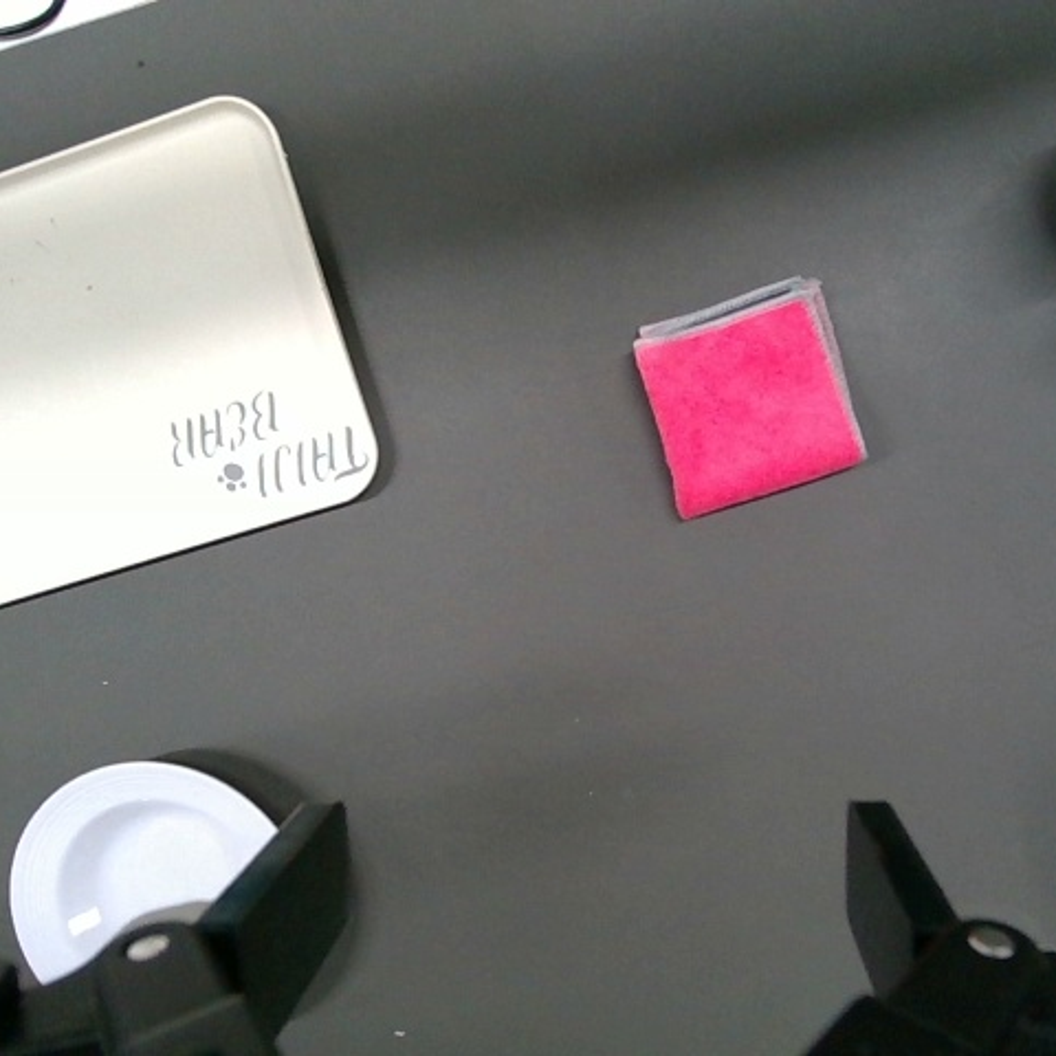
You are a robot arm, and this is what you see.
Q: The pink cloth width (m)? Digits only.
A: 0.118
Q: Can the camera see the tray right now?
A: yes
